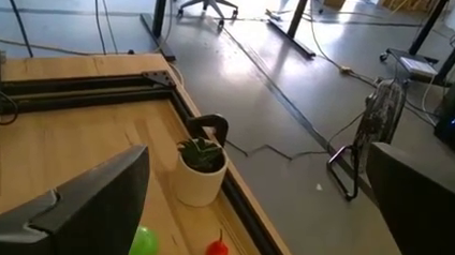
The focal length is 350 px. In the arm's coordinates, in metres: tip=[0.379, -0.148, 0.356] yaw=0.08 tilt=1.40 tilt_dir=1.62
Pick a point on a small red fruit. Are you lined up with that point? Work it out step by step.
Small red fruit: pixel (217, 251)
Going straight down, the gripper lands: below the picture
Offset right in the picture ≈ 0.039 m
Offset up in the picture ≈ 0.203 m
Picture right, in the arm's axes = (cos(yaw), sin(yaw)) = (cos(0.08), sin(0.08)) = (0.997, 0.080)
Picture up, in the arm's axes = (-sin(yaw), cos(yaw)) = (-0.080, 0.997)
Move = offset right · picture right + offset up · picture up = 0.039 · (0.997, 0.080) + 0.203 · (-0.080, 0.997) = (0.023, 0.206) m
New position = tip + move = (0.379, -0.148) + (0.023, 0.206) = (0.402, 0.058) m
Distance to move = √(0.023² + 0.206²) = 0.207 m
Lined up (within 0.02 m)? 0.207 ≥ 0.02, so no
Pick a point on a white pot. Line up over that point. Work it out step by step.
White pot: pixel (195, 183)
Going straight down, the gripper lands: below the picture
Offset right in the picture ≈ -0.001 m
Offset up in the picture ≈ 0.286 m
Picture right, in the arm's axes = (cos(yaw), sin(yaw)) = (cos(0.08), sin(0.08)) = (0.997, 0.080)
Picture up, in the arm's axes = (-sin(yaw), cos(yaw)) = (-0.080, 0.997)
Move = offset right · picture right + offset up · picture up = -0.001 · (0.997, 0.080) + 0.286 · (-0.080, 0.997) = (-0.024, 0.285) m
New position = tip + move = (0.379, -0.148) + (-0.024, 0.285) = (0.355, 0.137) m
Distance to move = √((-0.024)² + 0.285²) = 0.286 m
Lined up already (within 0.02 m)? 0.286 ≥ 0.02, so no
